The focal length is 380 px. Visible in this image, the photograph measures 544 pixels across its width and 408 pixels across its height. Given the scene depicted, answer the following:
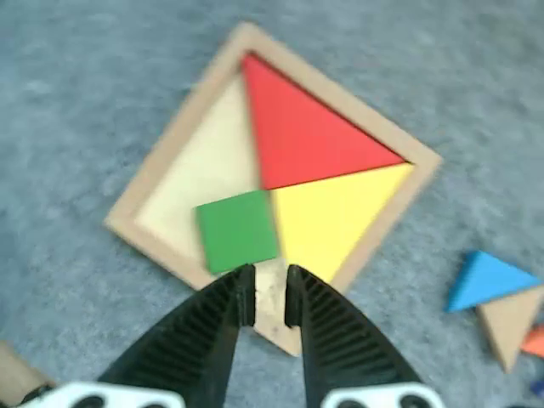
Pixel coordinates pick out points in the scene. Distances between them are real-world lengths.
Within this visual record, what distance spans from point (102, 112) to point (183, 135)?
4.6 centimetres

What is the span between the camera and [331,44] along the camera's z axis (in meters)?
0.194

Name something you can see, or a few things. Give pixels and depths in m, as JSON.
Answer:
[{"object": "yellow triangle", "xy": [336, 224], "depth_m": 0.186}, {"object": "tan triangle", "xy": [510, 321], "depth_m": 0.182}, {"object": "blue triangle", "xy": [486, 275], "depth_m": 0.183}, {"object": "green square", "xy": [239, 230], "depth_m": 0.186}]

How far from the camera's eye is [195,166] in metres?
0.196

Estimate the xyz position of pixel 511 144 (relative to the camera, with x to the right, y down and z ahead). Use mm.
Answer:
(113, -29, 190)

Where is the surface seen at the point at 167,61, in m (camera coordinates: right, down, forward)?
(-0.059, -0.074, 0.199)

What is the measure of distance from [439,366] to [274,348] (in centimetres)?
8.4

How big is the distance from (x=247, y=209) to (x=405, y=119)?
0.299 ft

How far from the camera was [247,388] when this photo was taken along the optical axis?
19.9 centimetres

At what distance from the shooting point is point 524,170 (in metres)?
0.190

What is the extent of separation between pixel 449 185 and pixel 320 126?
71 mm

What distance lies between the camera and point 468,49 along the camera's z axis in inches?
7.52

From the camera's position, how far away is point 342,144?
185 millimetres

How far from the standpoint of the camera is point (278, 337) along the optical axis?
0.621ft

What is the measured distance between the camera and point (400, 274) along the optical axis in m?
0.194
